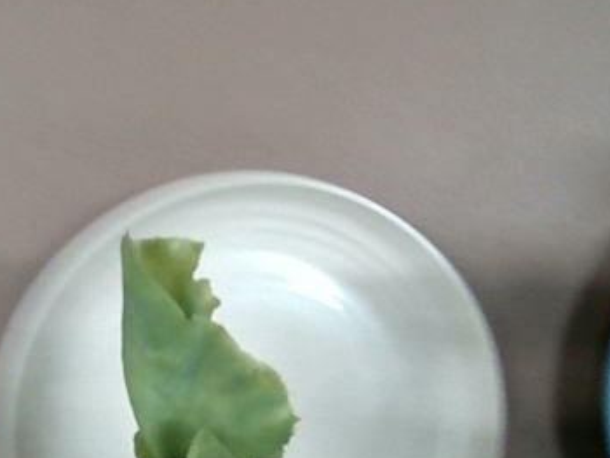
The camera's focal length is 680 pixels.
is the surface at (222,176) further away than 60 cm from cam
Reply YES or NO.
NO
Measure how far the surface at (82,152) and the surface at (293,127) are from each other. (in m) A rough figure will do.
0.09 m
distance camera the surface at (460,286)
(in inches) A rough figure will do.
11 in
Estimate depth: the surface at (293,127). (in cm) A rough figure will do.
28 cm
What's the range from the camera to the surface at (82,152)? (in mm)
263 mm
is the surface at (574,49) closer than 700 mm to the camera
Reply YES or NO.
YES
